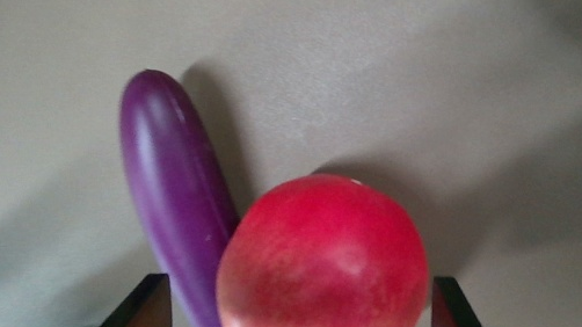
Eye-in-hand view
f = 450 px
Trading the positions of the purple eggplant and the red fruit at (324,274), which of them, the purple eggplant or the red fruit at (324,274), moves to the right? the purple eggplant
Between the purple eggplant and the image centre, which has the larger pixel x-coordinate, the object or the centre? the centre
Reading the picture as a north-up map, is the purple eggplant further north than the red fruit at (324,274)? yes
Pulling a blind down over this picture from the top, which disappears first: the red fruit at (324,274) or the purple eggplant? the purple eggplant
